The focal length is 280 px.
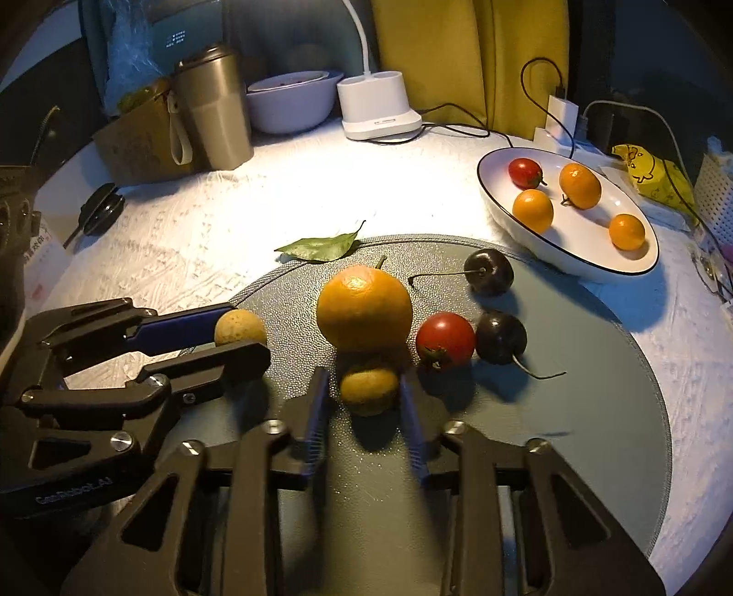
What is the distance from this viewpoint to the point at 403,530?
0.288ft

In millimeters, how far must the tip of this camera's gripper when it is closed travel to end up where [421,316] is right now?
47

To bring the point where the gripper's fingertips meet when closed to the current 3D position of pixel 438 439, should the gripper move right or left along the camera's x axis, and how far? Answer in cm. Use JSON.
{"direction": "right", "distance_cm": 2.1}

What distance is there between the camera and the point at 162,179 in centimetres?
31.5

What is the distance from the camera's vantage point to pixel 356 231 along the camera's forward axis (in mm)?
186

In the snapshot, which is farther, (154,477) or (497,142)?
(497,142)

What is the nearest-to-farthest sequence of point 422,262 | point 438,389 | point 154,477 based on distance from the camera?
1. point 154,477
2. point 438,389
3. point 422,262

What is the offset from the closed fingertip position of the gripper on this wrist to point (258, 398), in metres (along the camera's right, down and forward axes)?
(-0.055, 0.013, 0.002)

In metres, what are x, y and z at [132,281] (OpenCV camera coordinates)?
(-0.216, -0.017, 0.198)

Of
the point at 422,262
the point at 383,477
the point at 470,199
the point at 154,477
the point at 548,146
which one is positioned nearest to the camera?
the point at 154,477

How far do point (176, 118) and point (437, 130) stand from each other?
33.9cm

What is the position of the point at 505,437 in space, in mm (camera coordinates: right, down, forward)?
(65, 63, 106)

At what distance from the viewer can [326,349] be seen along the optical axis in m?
0.14

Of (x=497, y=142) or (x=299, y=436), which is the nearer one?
(x=299, y=436)

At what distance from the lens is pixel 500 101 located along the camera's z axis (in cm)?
28.6

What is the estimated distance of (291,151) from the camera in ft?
1.02

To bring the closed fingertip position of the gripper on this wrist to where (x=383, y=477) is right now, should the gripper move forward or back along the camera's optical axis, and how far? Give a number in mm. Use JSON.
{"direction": "back", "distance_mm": 25}

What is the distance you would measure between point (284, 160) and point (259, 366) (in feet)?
0.89

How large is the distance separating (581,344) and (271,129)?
0.42 meters

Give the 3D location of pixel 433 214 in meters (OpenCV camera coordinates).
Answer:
(0.055, -0.067, 0.209)

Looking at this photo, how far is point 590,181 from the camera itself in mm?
167

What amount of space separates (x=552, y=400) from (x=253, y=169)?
352mm

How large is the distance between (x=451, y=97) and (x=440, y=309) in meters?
0.35

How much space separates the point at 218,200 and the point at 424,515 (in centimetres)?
31.2

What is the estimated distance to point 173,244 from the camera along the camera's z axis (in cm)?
22.0

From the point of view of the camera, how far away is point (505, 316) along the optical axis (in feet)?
0.39
